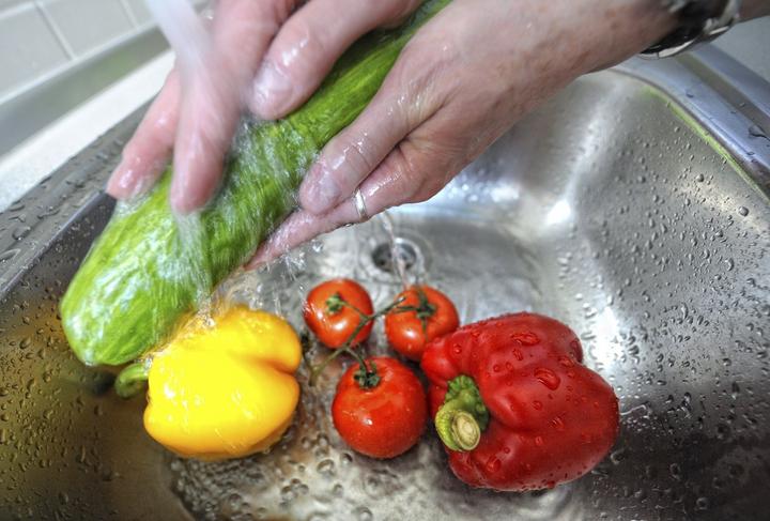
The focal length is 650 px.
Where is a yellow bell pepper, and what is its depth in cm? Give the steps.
Location: (225, 386)
Opposite edges: (156, 440), (294, 333)
Size in the image = √((294 - 156)² + (440 - 333)²) = 175 px
True size ≈ 8.3 cm
Distance = focal length · true size / size in the image = 650 · 8.3 / 175 = 30.8 cm
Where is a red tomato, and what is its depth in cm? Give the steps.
Location: (381, 410)
Opposite edges: (365, 454), (397, 361)
Size in the image = √((397 - 365)² + (454 - 361)²) = 98 px
True size ≈ 4.8 cm
Distance = focal length · true size / size in the image = 650 · 4.8 / 98 = 31.8 cm
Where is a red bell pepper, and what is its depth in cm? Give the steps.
Location: (518, 403)
Opposite edges: (428, 346), (603, 457)
Size in the image = √((603 - 428)² + (457 - 346)²) = 207 px
True size ≈ 9.2 cm
Distance = focal length · true size / size in the image = 650 · 9.2 / 207 = 28.9 cm
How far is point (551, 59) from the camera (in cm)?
26.9
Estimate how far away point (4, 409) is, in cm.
28.5
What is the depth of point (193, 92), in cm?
25.0
